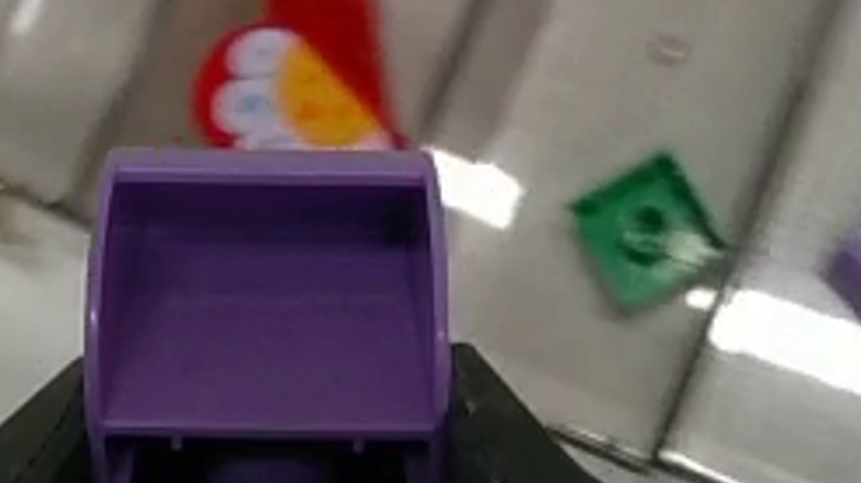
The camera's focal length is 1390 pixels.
> If this photo were placed immediately to the left of another photo, would the green lego brick near <652, 243> be closer to the join than to this photo's outer edge?
yes
> The green lego brick near <652, 243> lands on which side, left or right, if the image is flipped side-to-side?
left
